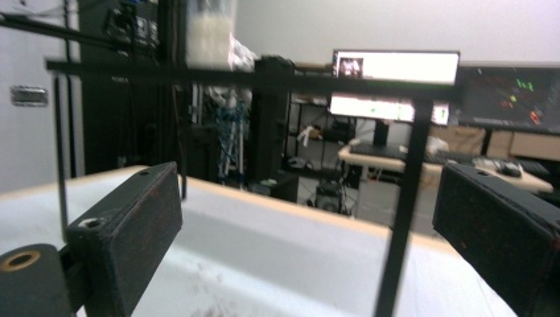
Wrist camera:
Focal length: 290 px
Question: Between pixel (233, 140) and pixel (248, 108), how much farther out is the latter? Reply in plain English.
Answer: The range offset of pixel (248, 108) beyond pixel (233, 140) is 0.41 m.

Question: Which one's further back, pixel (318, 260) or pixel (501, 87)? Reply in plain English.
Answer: From the camera's viewpoint, the farther of pixel (318, 260) and pixel (501, 87) is pixel (501, 87).

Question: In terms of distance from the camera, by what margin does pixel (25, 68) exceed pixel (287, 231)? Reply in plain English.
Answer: How much farther pixel (25, 68) is than pixel (287, 231) from the camera: 1.04 m.

